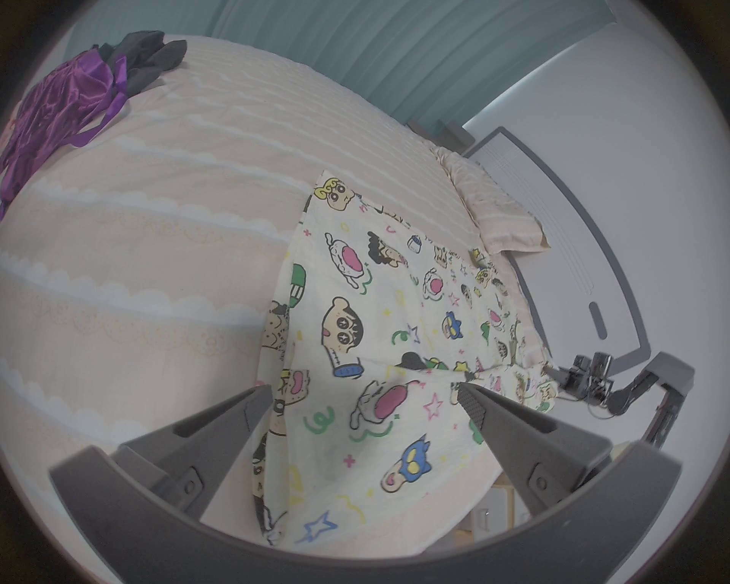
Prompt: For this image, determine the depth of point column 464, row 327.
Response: about 10.7 in

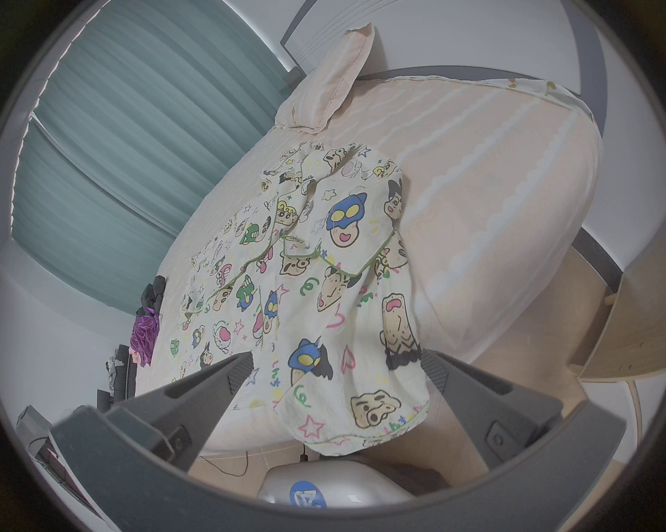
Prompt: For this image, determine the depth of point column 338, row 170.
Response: about 10.7 in

